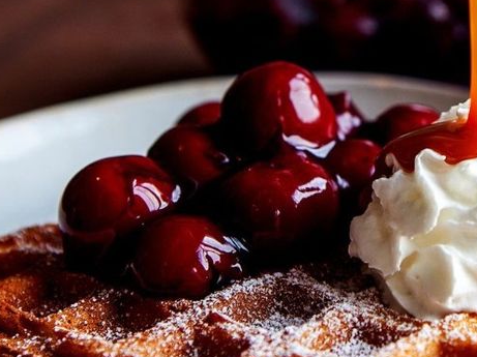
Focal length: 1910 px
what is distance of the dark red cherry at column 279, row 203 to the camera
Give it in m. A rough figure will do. That's 0.35 meters.
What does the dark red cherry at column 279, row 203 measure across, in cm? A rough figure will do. My estimate is 2 centimeters.
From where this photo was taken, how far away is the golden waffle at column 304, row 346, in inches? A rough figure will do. The camera is 13 inches from the golden waffle at column 304, row 346.
